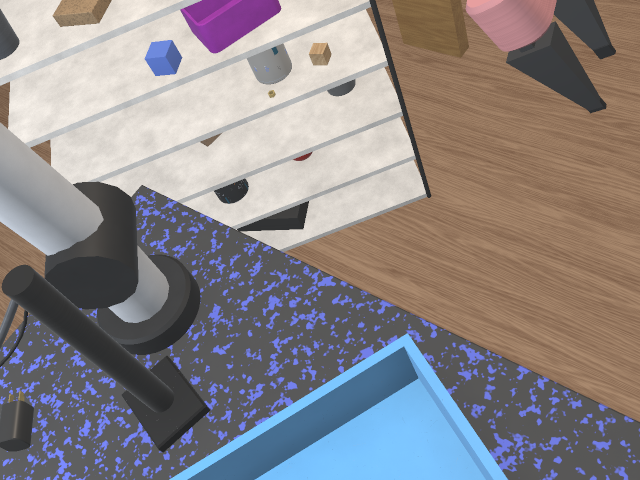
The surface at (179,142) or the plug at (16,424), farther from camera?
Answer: surface at (179,142)
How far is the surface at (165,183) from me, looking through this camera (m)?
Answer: 1.53
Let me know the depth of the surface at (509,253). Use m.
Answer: 1.53
